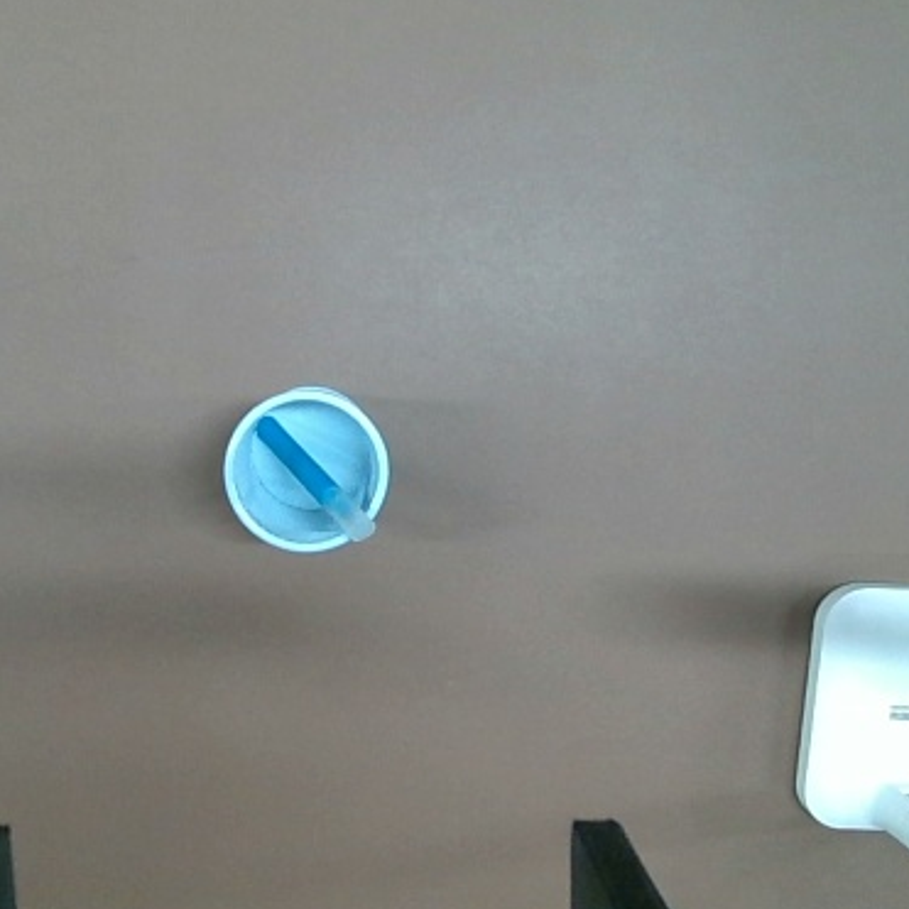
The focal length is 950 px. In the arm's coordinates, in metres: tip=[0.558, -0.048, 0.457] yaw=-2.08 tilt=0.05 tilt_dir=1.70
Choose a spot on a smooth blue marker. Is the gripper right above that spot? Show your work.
Smooth blue marker: at (341, 508)
Spot straight below the gripper: (354, 515)
Offset right in the picture ≈ -0.007 m
Offset up in the picture ≈ 0.003 m
Picture right, in the arm's axes = (cos(yaw), sin(yaw)) = (cos(-2.08), sin(-2.08)) = (-0.487, -0.873)
Picture up, in the arm's axes = (-sin(yaw), cos(yaw)) = (0.873, -0.487)
Move = offset right * picture right + offset up * picture up = -0.007 * (-0.487, -0.873) + 0.003 * (0.873, -0.487) = (0.006, 0.005) m
Target = tip + move = (0.558, -0.048) + (0.006, 0.005) = (0.564, -0.043) m
Distance to move = sqrt(0.006^2 + 0.005^2) = 0.008 m
Lined up (within 0.02 m)? 0.008 < 0.02, so yes
